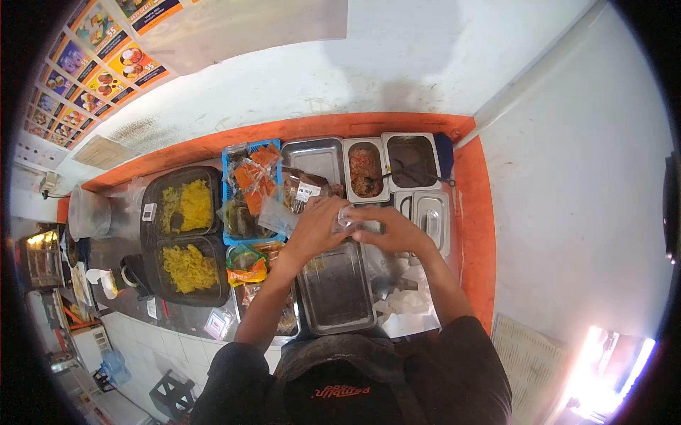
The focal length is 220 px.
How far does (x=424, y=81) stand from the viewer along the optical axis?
384 millimetres

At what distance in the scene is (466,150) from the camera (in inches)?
23.77

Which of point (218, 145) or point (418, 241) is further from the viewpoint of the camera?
point (218, 145)

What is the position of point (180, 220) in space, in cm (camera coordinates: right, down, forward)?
(-55.3, 4.3, 57.3)

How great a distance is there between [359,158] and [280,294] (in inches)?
16.51

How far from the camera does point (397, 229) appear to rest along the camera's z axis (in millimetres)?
365

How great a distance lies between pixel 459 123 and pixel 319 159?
456 millimetres

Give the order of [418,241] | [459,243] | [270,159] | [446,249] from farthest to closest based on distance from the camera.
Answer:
1. [459,243]
2. [270,159]
3. [446,249]
4. [418,241]

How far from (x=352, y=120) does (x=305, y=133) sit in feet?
0.49

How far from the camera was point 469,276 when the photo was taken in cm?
63.3

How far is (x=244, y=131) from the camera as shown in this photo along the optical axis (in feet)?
1.78

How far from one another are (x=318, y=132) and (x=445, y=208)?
429 mm

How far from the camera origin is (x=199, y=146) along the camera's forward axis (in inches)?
22.43

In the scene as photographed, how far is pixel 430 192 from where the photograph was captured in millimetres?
552

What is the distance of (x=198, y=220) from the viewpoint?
59.0 centimetres

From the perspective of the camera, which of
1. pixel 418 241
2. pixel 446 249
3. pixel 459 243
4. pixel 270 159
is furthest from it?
pixel 459 243

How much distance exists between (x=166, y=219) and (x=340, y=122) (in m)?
0.70

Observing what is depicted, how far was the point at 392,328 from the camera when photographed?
1926mm

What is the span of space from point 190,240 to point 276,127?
0.48 metres

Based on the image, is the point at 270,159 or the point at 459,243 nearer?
the point at 270,159

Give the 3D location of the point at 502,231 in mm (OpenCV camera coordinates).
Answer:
(414, 66, 467)

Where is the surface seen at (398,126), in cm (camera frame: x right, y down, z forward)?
(15.6, -24.0, 60.8)

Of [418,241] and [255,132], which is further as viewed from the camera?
[255,132]
